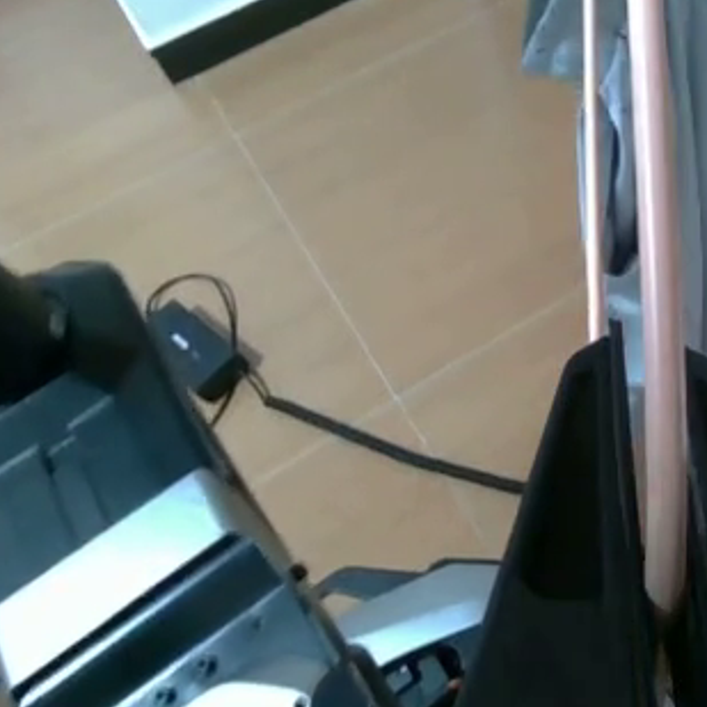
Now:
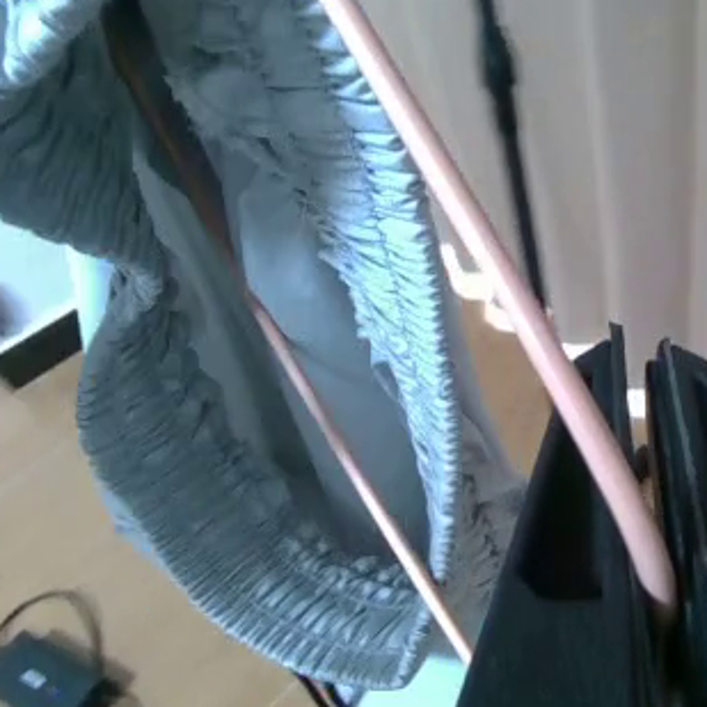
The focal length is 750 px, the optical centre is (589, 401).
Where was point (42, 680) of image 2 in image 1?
[187, 344]
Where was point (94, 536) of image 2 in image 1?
[237, 232]
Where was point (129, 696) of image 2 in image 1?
[256, 375]
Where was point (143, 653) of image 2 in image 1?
[271, 342]
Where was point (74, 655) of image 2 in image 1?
[215, 329]
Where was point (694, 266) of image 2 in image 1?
out of view
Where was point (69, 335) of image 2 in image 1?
[228, 36]
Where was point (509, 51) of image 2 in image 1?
out of view
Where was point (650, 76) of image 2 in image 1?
out of view
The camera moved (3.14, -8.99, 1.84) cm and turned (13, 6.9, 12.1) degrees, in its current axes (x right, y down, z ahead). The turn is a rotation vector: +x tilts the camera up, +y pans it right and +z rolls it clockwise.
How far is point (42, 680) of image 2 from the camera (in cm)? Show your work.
In image 1: (187, 344)
Lens distortion: too large to triangulate
Estimated depth ~ 116.1 cm
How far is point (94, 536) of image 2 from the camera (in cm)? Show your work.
In image 1: (237, 232)
Lens distortion: too large to triangulate
Estimated depth ~ 138.3 cm
